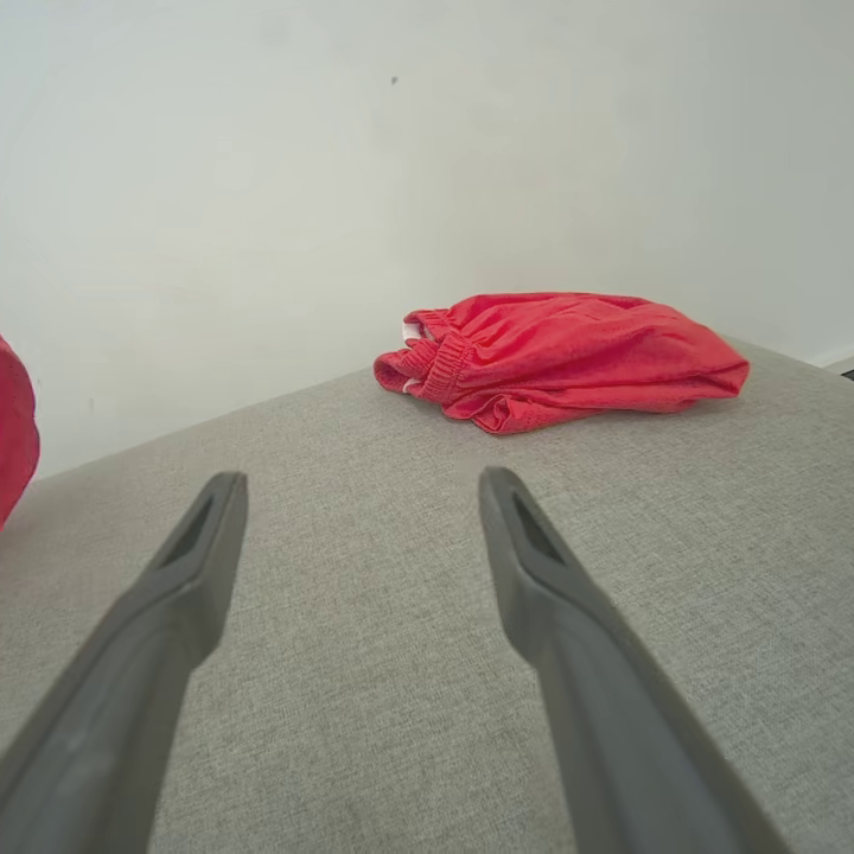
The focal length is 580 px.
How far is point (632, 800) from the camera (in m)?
0.06
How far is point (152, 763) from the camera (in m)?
0.07
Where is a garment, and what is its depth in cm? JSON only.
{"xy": [528, 359], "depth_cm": 30.9}
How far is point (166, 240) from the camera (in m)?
0.54
